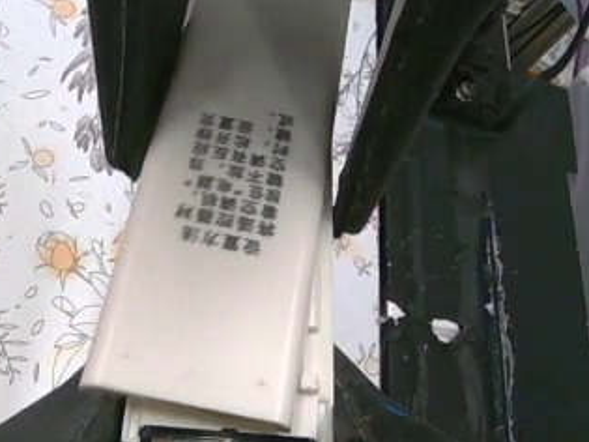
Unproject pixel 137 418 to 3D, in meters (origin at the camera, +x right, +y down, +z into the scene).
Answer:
(-0.022, 0.027, 0.099)

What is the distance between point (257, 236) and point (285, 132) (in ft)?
0.066

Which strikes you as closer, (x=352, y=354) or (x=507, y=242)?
(x=352, y=354)

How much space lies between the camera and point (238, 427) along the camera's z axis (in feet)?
0.327

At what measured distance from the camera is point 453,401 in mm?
350

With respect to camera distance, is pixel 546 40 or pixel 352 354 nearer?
pixel 352 354

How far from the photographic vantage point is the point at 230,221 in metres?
0.110

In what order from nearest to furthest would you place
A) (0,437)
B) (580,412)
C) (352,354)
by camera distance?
(0,437) → (352,354) → (580,412)

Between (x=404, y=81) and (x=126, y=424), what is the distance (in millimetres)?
60

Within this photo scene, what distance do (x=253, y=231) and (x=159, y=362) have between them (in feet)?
0.081

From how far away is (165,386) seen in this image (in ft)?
0.313

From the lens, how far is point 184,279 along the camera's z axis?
10.4 centimetres

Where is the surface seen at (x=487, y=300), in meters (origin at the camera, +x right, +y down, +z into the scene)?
(0.098, 0.041, 0.384)

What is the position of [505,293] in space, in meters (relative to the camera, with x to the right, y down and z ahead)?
(0.109, 0.038, 0.389)

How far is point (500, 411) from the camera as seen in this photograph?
0.356 metres

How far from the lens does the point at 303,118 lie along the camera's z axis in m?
0.122

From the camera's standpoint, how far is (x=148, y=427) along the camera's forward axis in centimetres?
9.8

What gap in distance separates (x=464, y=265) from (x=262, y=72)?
11.20 inches

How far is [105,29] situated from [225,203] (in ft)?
0.100

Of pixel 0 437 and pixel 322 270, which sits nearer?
pixel 0 437

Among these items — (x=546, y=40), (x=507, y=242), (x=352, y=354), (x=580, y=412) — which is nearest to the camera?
(x=352, y=354)

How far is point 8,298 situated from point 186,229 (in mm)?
212

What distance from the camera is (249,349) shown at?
0.100m
